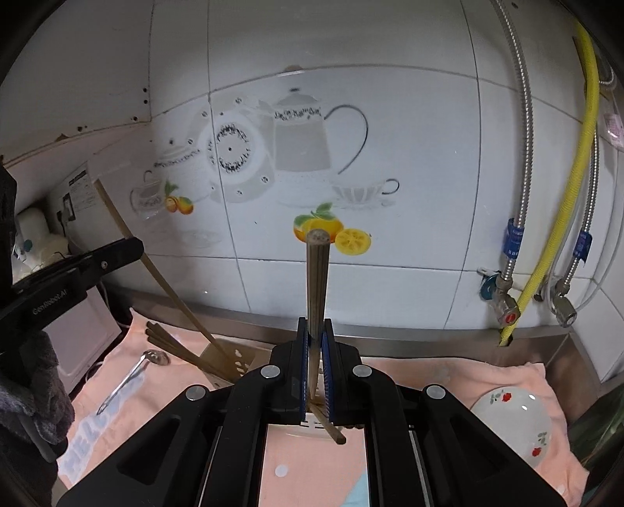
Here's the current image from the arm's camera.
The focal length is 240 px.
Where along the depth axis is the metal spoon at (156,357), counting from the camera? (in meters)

approx. 0.420 m

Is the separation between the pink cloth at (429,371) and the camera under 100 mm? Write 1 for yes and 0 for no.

0

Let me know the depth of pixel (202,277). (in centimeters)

approx. 40.5 cm

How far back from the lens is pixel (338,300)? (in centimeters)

approx. 35.6 cm

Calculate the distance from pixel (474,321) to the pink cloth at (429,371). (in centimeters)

approx. 11.3 cm

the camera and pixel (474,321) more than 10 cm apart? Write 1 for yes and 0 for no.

1

